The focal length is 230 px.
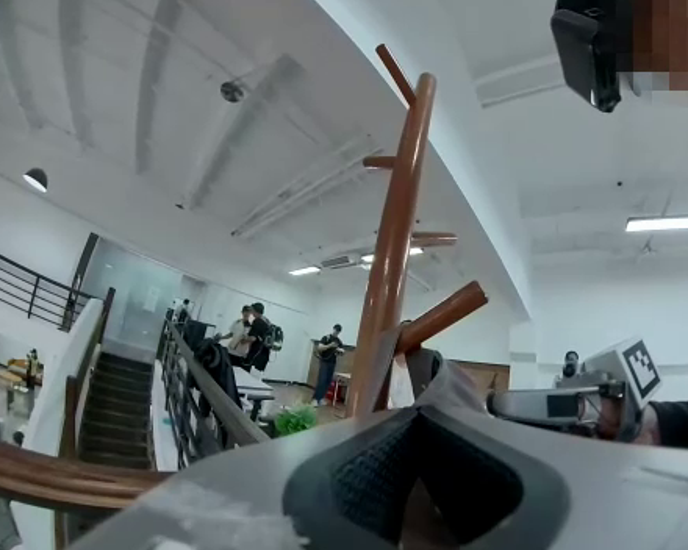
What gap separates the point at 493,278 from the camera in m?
1.899

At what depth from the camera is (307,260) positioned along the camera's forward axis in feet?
21.108

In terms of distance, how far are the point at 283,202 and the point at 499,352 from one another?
4.389 metres

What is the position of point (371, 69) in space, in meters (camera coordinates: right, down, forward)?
(0.051, -0.687, 0.652)

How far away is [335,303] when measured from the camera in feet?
20.874

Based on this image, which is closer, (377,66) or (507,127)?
(377,66)

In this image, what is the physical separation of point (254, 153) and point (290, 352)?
4.979 metres

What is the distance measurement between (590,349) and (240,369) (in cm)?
494.4

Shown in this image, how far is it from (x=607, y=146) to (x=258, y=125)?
13.067ft

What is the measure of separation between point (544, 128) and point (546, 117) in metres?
0.126

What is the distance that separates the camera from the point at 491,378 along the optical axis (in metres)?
3.153

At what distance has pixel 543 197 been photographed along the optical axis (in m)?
2.216

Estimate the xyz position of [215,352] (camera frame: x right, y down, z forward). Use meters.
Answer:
(-0.941, 0.534, 1.630)

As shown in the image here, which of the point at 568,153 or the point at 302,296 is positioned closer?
the point at 568,153

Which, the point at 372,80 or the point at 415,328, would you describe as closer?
the point at 415,328

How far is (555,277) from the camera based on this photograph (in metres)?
2.772

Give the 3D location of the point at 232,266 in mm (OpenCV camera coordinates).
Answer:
(-2816, -224, 5967)

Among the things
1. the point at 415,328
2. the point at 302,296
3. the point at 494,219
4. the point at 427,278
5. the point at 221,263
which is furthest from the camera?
the point at 302,296

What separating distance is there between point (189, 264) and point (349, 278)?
3.921 m

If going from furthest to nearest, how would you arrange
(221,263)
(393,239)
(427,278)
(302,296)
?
(302,296) → (221,263) → (427,278) → (393,239)

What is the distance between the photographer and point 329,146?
109.71 inches

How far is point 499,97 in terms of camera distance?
1.435 meters

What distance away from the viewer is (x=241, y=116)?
2.684 metres
